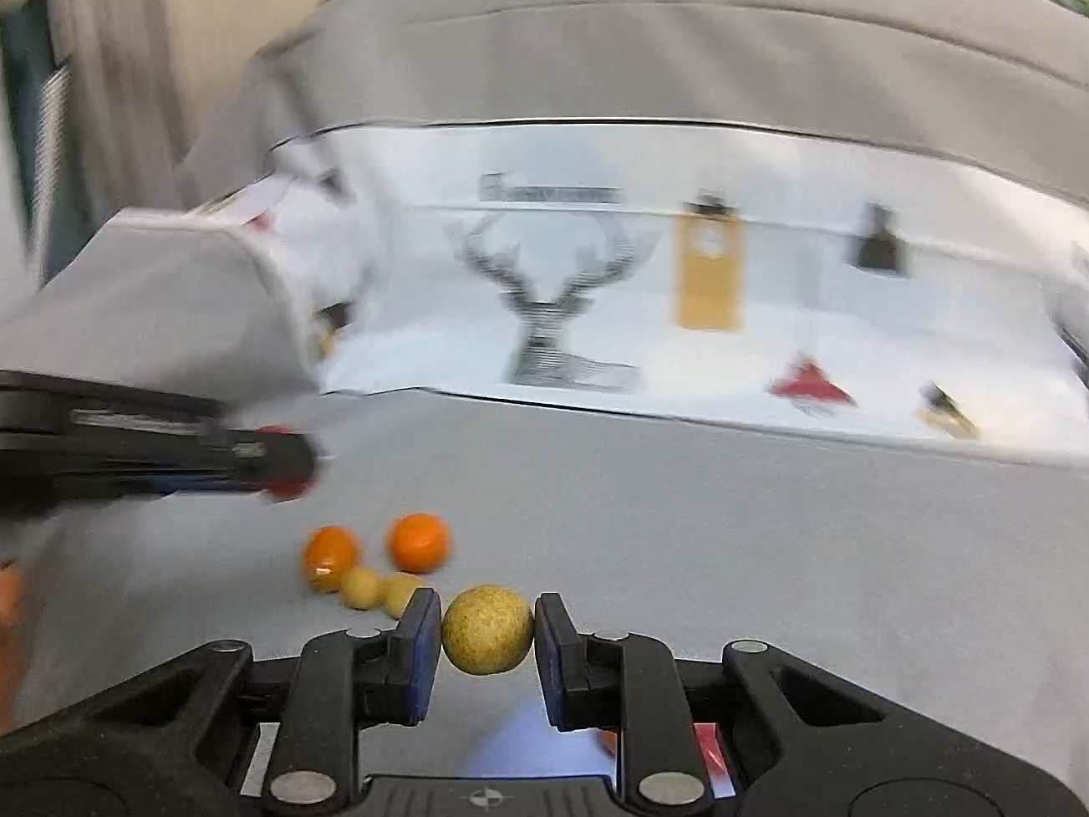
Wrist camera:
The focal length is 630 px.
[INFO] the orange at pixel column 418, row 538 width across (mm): 38
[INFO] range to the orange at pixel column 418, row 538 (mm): 377
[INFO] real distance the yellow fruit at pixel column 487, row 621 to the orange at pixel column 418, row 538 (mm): 255
